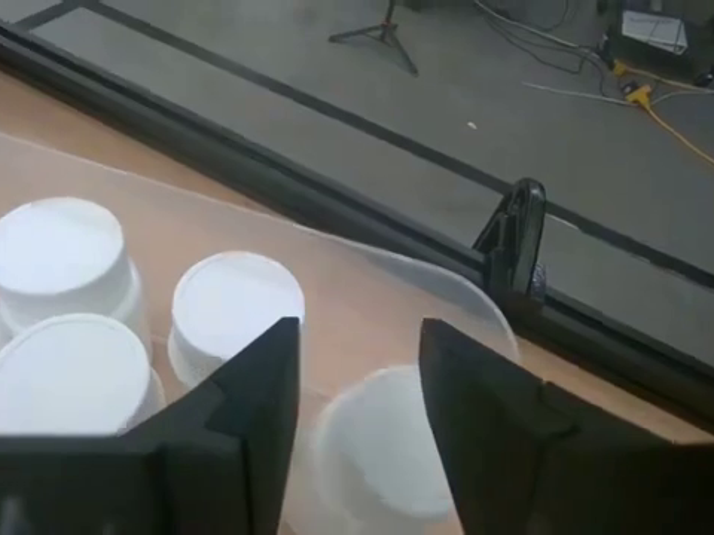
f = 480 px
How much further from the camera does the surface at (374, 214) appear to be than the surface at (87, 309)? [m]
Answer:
0.12 m
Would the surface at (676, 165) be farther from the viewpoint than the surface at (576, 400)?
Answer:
Yes
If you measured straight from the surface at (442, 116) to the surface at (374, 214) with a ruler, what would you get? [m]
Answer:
1.78 m
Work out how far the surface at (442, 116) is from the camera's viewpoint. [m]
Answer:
1.91 m
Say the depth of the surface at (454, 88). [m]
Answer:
2.05 m
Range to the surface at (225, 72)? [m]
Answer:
1.79 m
